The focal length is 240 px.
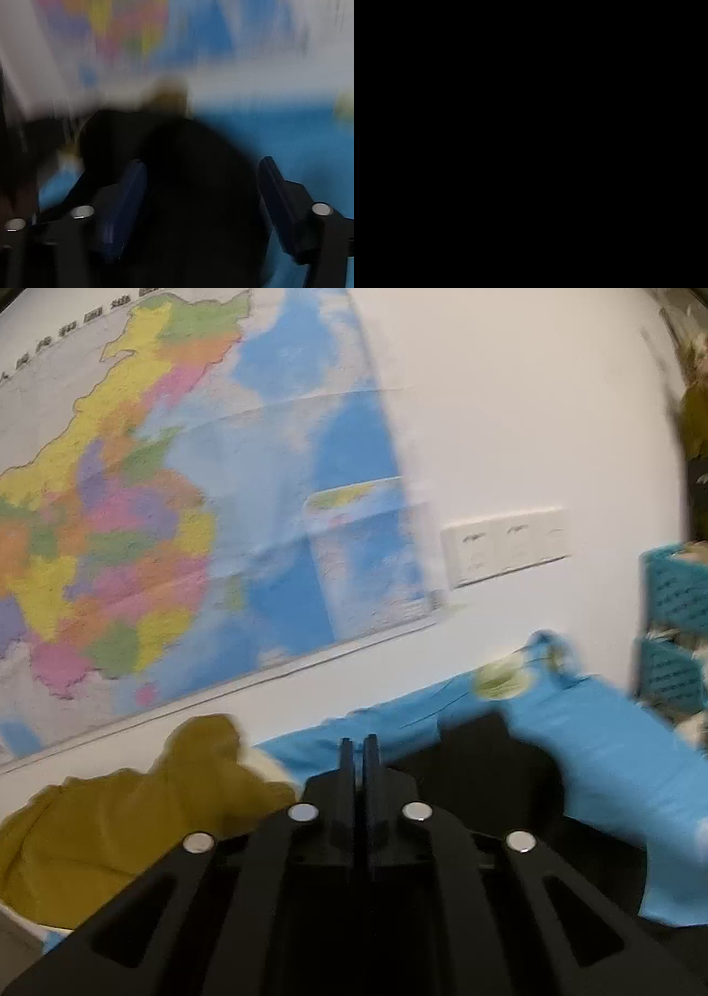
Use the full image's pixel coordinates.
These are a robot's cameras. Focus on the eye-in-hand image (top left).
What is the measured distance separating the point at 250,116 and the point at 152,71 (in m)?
0.293

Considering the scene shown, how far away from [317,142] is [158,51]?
42.7 cm

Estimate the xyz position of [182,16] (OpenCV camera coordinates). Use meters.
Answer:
(0.008, -0.275, 0.477)

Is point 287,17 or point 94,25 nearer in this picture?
point 287,17

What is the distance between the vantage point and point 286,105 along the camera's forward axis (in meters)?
0.472

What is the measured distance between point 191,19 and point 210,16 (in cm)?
4.7

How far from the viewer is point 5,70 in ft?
4.393

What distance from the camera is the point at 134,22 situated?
56.0 centimetres

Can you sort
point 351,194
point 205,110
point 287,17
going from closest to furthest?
point 351,194 < point 287,17 < point 205,110

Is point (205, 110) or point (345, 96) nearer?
point (345, 96)

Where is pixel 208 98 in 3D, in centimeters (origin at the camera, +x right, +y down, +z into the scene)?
(7.7, -11.5, 60.0)

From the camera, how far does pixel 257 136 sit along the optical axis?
0.506m

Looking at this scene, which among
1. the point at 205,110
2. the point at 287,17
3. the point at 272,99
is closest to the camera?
the point at 287,17

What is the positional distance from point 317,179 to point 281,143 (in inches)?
5.07

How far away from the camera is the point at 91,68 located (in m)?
0.792

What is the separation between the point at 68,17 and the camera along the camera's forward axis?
2.245ft

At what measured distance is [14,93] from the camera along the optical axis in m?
1.407

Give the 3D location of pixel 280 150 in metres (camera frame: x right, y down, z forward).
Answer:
(0.194, 0.018, 0.435)

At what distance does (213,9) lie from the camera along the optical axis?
42.9cm

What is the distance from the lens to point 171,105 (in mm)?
581

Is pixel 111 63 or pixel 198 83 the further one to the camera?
pixel 111 63

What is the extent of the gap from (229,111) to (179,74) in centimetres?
15.7

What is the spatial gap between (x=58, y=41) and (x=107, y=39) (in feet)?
1.003
